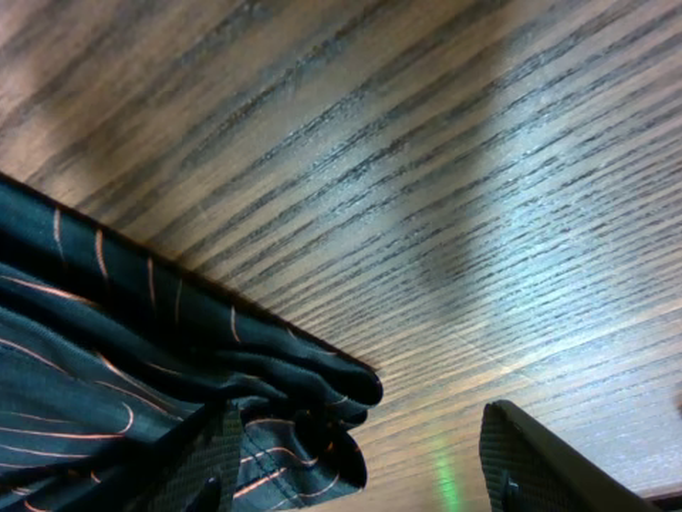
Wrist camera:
**between point column 330, row 430 and point column 462, row 121 which is further from camera
A. point column 462, row 121
B. point column 330, row 430**
B. point column 330, row 430

**between point column 644, row 224 and point column 566, row 347 which is further from camera
A. point column 644, row 224
B. point column 566, row 347**
B. point column 566, row 347

**Range to point column 110, row 353?
A. 0.062 meters
B. 0.094 meters
C. 0.142 meters**
B. 0.094 meters

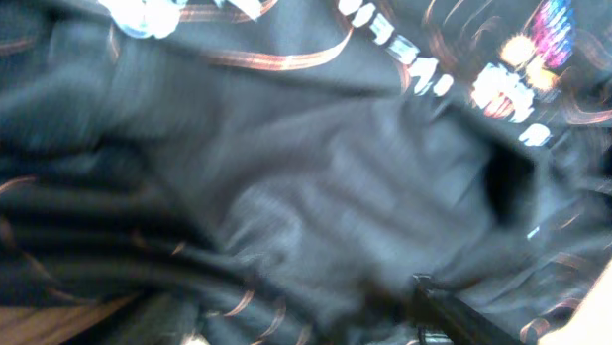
**between point column 315, row 103 and point column 180, row 62 which is further from camera
A. point column 315, row 103
B. point column 180, row 62**
A. point column 315, row 103

**between point column 416, row 311 and point column 274, row 198 which is further from camera
A. point column 416, row 311
B. point column 274, row 198**
B. point column 274, row 198

**Range to point column 230, row 50?
A. 0.053 meters
B. 0.104 meters**
B. 0.104 meters

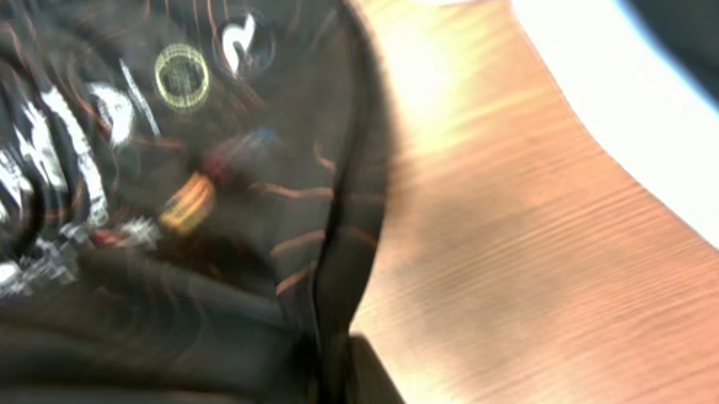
**between point column 702, row 45 and point column 77, row 256 which is further from camera
A. point column 77, row 256
B. point column 702, row 45**
A. point column 77, row 256

**Range to point column 96, row 282?
A. 0.667 meters
B. 1.305 meters
C. 0.174 meters
D. 0.341 meters**
D. 0.341 meters

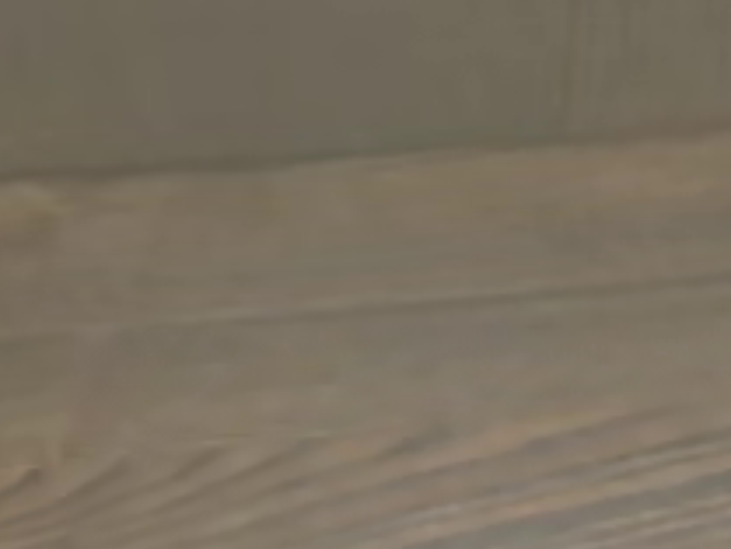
**between point column 320, row 428 and point column 180, row 316 which is further from camera
A. point column 180, row 316
B. point column 320, row 428**
A. point column 180, row 316

**Range to point column 211, row 131?
A. 0.171 meters
B. 0.090 meters
C. 0.323 meters
D. 0.610 meters**
D. 0.610 meters

